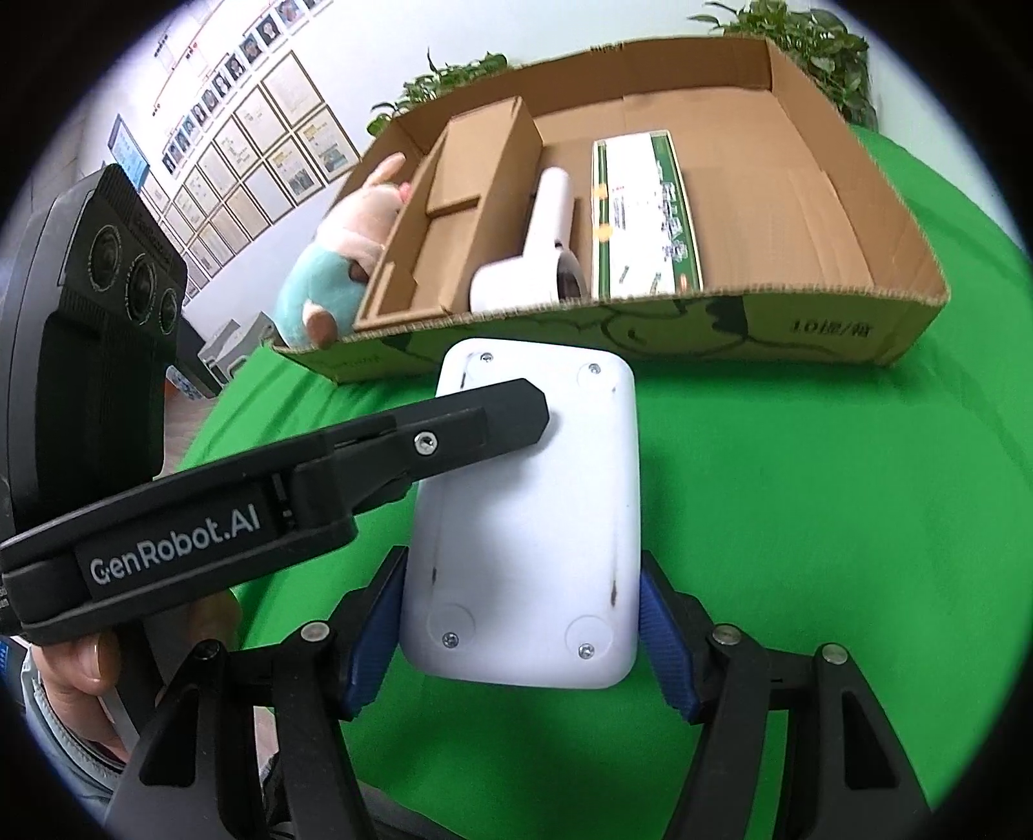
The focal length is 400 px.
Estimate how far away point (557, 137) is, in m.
0.318
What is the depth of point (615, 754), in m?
0.117
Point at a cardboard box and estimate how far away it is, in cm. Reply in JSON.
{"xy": [815, 263], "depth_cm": 18.1}
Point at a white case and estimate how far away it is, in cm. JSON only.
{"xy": [521, 576], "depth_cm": 10.5}
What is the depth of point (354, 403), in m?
0.310
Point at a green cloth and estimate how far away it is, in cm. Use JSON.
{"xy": [859, 508], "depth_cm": 12.8}
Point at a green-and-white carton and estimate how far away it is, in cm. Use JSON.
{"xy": [644, 243], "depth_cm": 20.0}
